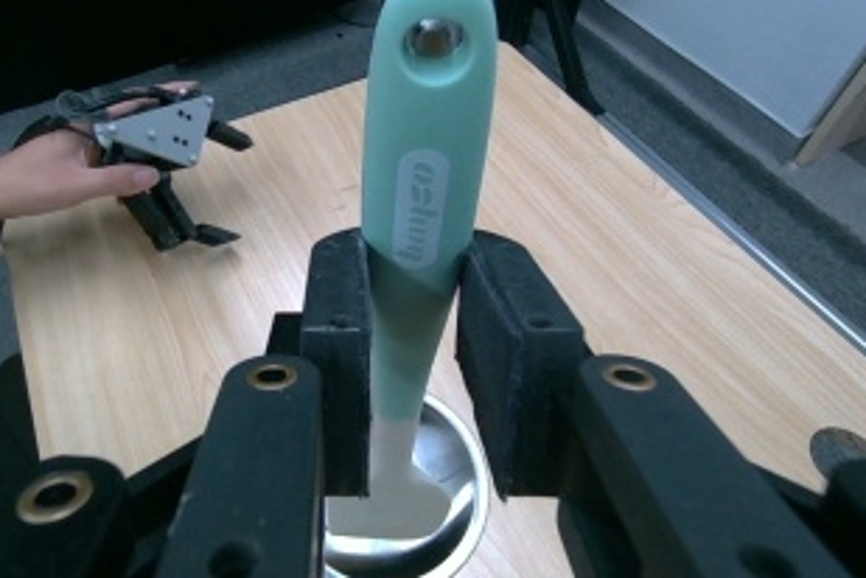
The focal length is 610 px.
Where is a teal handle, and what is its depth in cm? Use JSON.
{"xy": [430, 93], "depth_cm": 8.2}
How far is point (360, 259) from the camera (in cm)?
9.5
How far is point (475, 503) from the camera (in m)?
0.409
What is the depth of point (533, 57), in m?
1.765
